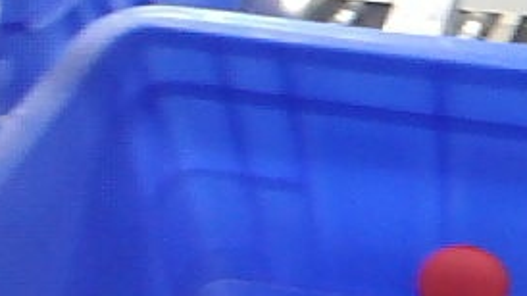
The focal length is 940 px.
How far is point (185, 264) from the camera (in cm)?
45.2
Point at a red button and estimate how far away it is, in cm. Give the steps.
Pixel: (464, 279)
Opposite edges: (418, 285), (508, 285)
Span in pixels = 508 − 418 = 90 px
Real span ≈ 3.6 cm
Distance from the camera = focal length × real span ÷ span in pixels = 940 × 3.6 ÷ 90 = 37.6 cm
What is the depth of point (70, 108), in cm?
34.7
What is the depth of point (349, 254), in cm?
43.9
